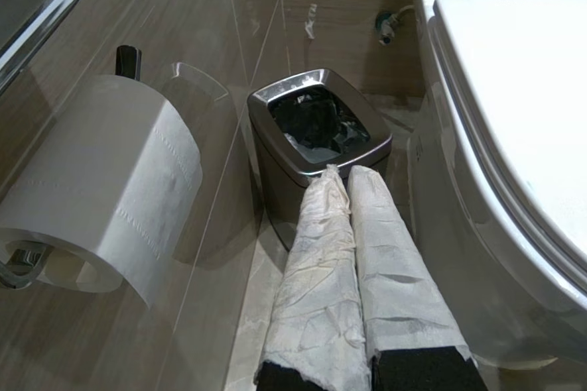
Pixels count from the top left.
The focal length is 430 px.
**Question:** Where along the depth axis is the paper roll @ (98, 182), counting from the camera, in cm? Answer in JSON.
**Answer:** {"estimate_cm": 19.8}

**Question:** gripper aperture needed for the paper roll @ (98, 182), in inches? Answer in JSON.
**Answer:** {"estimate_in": 3.4}

